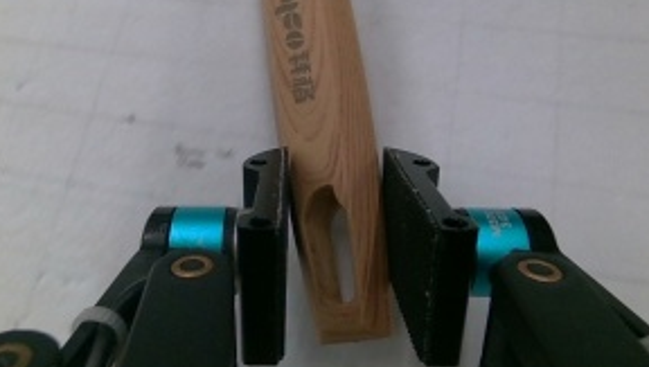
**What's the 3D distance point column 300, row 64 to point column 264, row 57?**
Point column 300, row 64 and point column 264, row 57 sit about 1.3in from each other.

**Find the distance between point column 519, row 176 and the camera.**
Point column 519, row 176 is at a depth of 4.6in.

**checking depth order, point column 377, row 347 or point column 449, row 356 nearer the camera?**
Checking point column 377, row 347 against point column 449, row 356, the one with less depth is point column 449, row 356.

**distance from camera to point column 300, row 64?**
The z-distance from the camera to point column 300, row 64 is 3.9in.

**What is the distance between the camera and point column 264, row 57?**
Looking through the camera, point column 264, row 57 is about 5.1in away.

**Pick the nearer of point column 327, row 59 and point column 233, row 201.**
In this photo, of point column 327, row 59 and point column 233, row 201, the one closer to the camera is point column 327, row 59.

